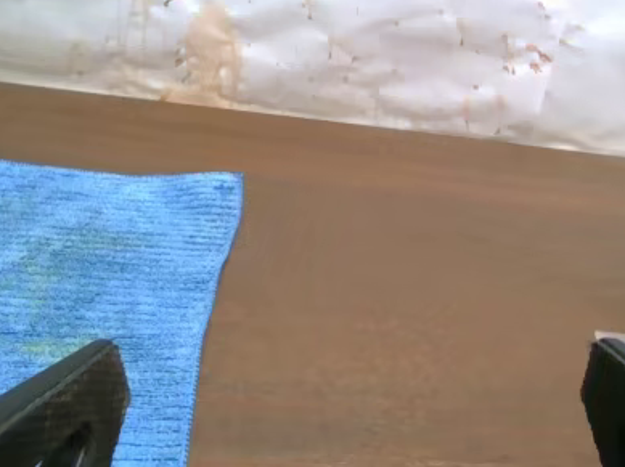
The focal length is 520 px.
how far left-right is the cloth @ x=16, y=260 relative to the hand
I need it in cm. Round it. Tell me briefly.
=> 24 cm left.
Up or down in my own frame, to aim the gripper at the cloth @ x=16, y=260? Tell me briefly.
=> You'd move down.
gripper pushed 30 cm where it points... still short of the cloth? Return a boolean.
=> False
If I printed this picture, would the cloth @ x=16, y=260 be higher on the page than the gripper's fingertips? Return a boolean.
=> True.
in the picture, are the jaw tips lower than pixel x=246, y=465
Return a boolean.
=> False.
